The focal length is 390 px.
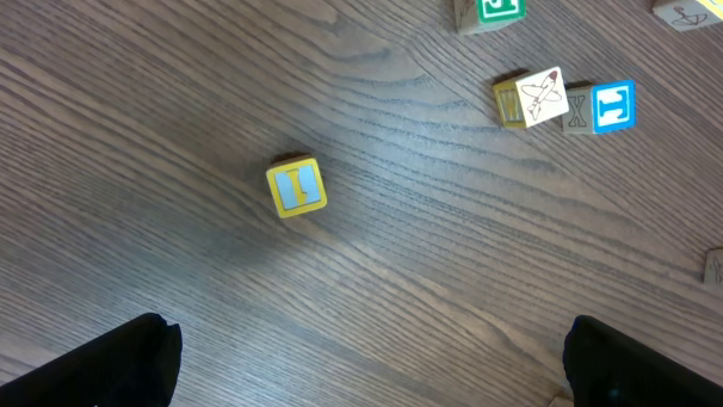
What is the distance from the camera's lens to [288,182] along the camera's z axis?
22.3 cm

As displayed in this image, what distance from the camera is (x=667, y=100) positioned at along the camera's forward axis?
28.5 centimetres

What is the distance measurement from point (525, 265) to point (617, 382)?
9.12 inches

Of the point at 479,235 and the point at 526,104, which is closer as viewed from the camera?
the point at 526,104

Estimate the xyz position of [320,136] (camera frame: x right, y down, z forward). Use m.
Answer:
(-0.027, -0.043, 0.251)

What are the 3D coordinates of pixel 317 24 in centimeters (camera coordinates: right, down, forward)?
(-2.7, -11.1, 23.8)

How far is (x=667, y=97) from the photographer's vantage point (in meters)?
0.284

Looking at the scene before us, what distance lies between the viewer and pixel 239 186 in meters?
0.249

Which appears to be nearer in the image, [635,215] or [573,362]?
[573,362]

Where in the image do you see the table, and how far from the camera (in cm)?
(154, 127), 23.4 cm

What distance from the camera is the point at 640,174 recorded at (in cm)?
29.4

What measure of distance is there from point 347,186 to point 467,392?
0.192 meters

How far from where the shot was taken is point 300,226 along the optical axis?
0.261 meters

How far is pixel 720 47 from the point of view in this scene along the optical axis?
0.926 ft

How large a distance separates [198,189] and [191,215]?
0.059 feet

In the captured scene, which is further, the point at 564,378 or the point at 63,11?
the point at 564,378

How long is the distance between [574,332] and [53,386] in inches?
4.06

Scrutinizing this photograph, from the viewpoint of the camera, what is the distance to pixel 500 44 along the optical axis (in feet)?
0.845
